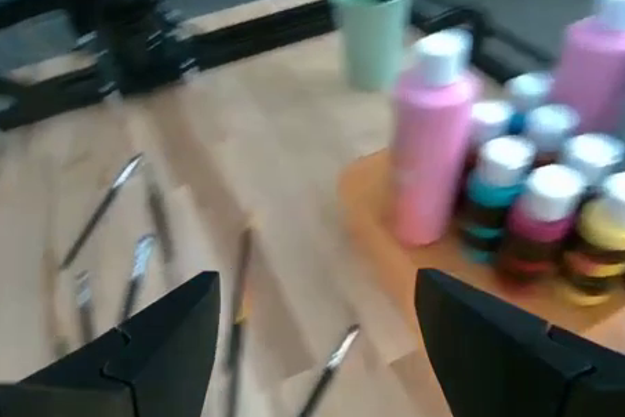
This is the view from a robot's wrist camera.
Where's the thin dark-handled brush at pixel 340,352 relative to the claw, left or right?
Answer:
right
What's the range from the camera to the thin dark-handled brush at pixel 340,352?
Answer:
31.0cm
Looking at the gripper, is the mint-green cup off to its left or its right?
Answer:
right
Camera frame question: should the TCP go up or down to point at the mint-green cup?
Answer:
up
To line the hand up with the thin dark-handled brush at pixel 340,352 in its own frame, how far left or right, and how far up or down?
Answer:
right: 2.8cm and down: 14.7cm
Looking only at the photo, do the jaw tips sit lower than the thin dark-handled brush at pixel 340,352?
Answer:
no
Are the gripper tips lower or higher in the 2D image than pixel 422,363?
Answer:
higher
